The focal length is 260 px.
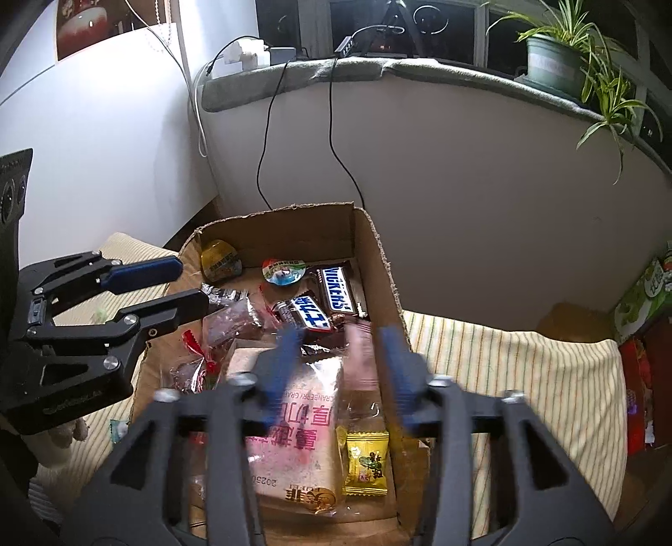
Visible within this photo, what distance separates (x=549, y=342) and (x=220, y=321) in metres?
0.294

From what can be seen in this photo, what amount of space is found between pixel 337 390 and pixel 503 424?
0.109 m

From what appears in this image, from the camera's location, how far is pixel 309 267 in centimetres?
24.7

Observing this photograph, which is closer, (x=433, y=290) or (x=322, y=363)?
(x=322, y=363)

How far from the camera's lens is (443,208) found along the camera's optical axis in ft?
1.493

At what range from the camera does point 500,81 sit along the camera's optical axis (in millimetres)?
257

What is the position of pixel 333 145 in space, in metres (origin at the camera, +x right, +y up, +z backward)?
(-0.009, 0.222, -0.443)

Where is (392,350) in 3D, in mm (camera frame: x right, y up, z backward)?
(21, -34, -97)

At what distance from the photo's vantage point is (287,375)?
0.090 m

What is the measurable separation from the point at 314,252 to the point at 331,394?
152mm

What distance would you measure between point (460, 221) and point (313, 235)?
0.339 metres

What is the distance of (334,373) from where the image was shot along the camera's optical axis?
153mm

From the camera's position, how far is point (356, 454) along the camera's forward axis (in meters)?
0.130

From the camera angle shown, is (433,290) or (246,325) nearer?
(246,325)

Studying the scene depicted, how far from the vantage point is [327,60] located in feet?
1.116

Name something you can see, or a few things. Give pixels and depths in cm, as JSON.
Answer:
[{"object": "small yellow pillow-shaped candy", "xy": [366, 464], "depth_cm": 12.4}, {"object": "yellow domed cup", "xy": [219, 261], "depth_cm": 24.1}, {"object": "round foil-lidded jelly cup", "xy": [284, 271], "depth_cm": 23.3}]

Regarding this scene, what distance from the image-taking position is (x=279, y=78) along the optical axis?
376mm

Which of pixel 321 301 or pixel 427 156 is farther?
pixel 427 156
